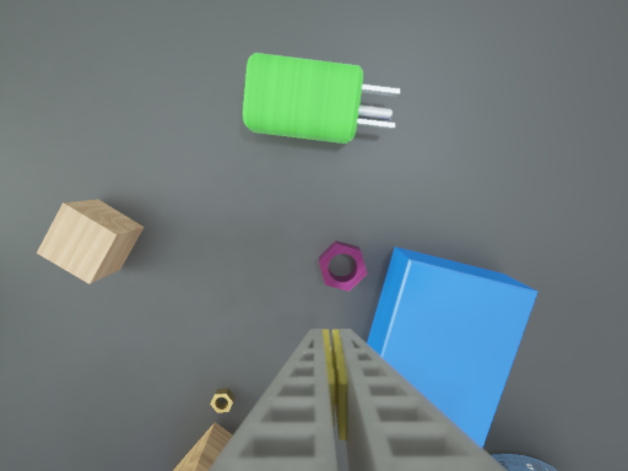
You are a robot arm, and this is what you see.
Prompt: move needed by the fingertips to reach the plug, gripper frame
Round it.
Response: left 0 inches; up 3 inches; forward 1 inch

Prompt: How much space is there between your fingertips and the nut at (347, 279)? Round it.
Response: 2 inches

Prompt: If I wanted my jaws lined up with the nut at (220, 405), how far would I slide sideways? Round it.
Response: left 2 inches

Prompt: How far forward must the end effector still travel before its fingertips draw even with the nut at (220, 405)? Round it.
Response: 2 inches

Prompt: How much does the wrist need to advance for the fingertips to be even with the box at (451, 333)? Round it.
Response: 1 inch

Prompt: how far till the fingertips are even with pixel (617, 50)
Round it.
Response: 2 inches

